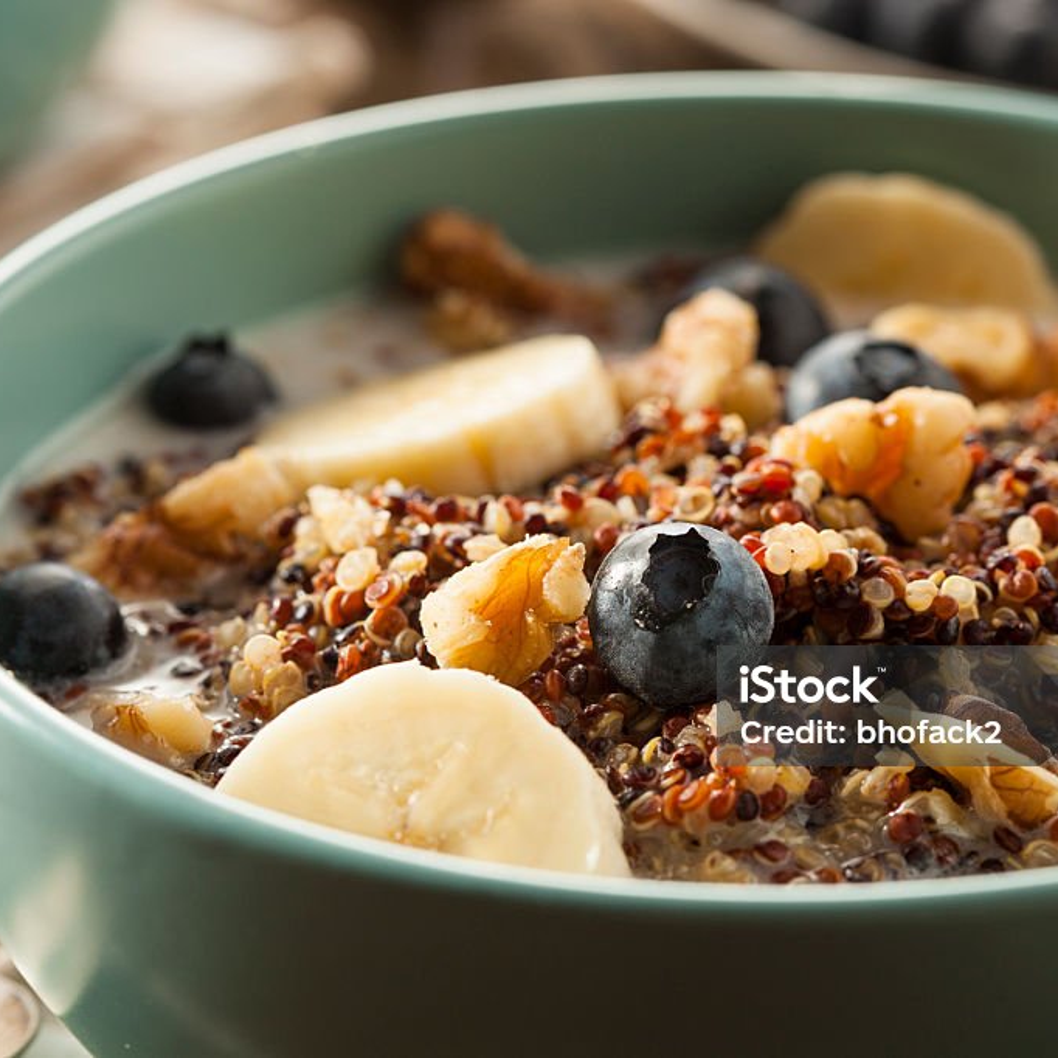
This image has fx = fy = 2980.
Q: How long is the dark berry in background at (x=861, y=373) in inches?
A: 0.6
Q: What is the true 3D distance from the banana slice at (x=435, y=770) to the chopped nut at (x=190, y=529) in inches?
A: 2.2
